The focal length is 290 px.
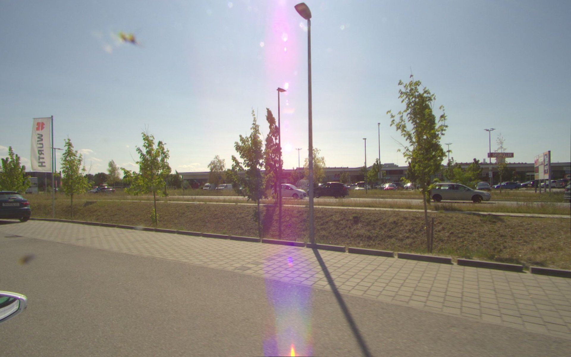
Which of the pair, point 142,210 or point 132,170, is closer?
point 132,170

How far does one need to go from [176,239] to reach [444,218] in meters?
10.9

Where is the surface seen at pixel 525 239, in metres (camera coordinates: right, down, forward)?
(8.17, 1.84, 9.96)

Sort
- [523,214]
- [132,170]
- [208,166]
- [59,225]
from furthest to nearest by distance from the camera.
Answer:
1. [208,166]
2. [132,170]
3. [523,214]
4. [59,225]

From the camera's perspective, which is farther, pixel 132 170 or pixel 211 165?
pixel 211 165

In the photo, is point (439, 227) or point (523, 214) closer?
point (439, 227)

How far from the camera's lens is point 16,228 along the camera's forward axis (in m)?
10.6

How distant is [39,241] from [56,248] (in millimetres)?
1439

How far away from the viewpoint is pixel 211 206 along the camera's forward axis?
2005cm

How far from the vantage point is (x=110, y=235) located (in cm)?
923

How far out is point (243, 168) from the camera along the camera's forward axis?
13521mm

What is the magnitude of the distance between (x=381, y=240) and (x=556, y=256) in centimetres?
575

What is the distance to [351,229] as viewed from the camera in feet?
45.9

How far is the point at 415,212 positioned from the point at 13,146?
1133 inches

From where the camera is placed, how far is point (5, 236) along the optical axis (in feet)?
29.6

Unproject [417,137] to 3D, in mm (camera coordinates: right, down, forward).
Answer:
(4429, -1507, 9806)

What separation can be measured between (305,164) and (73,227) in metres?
35.5

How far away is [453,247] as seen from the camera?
36.1ft

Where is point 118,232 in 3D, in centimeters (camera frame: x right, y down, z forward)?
(-567, 157, 987)

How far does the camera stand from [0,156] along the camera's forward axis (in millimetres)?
24558

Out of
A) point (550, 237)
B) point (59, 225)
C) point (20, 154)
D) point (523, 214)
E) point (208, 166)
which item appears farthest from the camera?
point (208, 166)

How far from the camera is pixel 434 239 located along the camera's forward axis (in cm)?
1028

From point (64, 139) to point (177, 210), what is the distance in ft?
29.1
